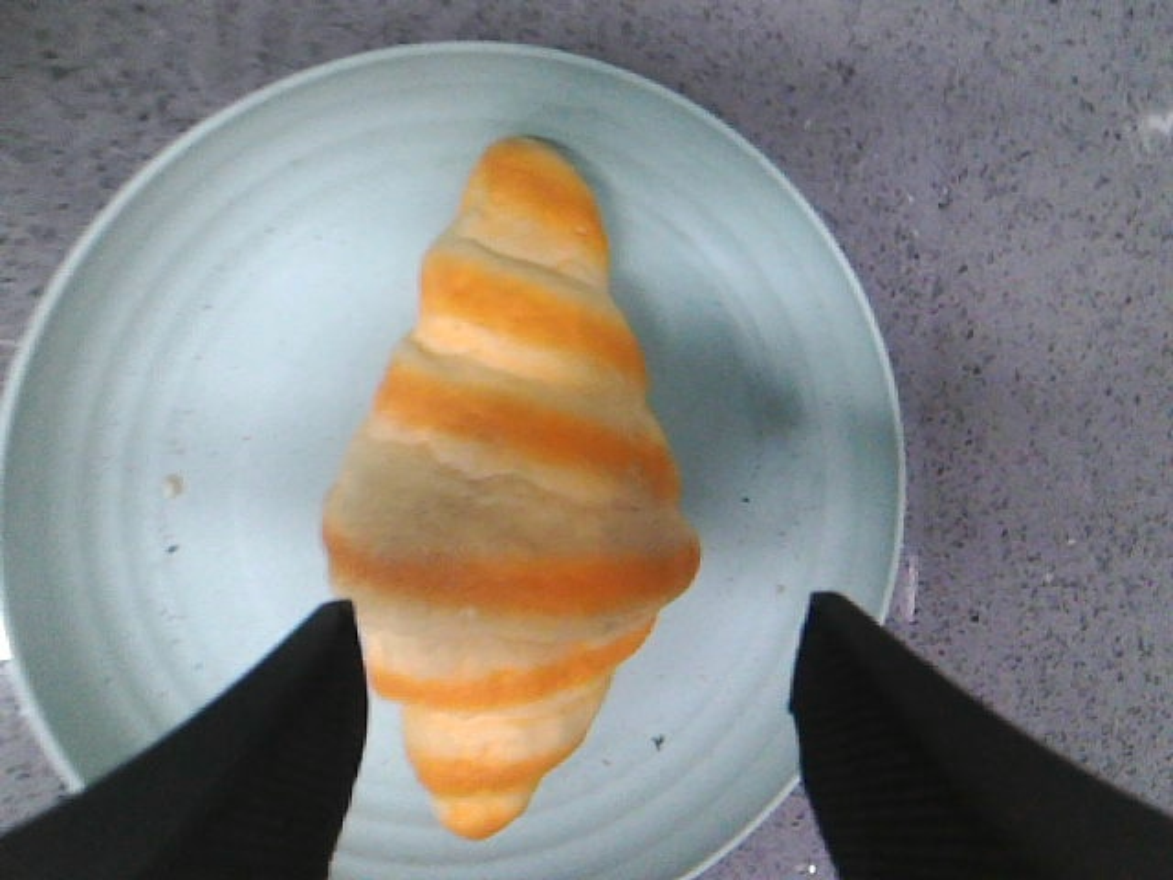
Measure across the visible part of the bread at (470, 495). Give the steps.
Physical size ≈ 7.6 cm
Endpoints: (325, 539), (663, 437)
Apparent size = √((663 − 325)² + (539 − 437)²) = 353 px
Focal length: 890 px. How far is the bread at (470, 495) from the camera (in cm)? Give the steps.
Distance = focal length × physical size / apparent size = 890 × 7.6 / 353 = 19.2 cm
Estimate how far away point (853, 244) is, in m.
0.25
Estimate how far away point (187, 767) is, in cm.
7.7
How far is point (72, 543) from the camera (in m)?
0.19
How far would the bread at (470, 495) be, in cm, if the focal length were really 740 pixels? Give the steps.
Distance = focal length × physical size / apparent size = 740 × 7.6 / 353 = 15.9 cm
